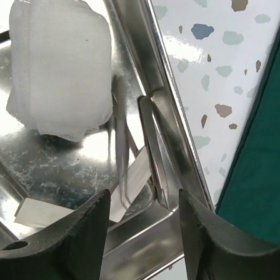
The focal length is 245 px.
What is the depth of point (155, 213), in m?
0.243
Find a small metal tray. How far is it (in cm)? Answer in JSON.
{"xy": [170, 134], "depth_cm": 19.2}
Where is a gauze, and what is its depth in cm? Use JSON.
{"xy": [57, 69], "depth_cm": 13.7}
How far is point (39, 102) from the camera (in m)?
0.141
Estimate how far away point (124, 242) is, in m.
0.242
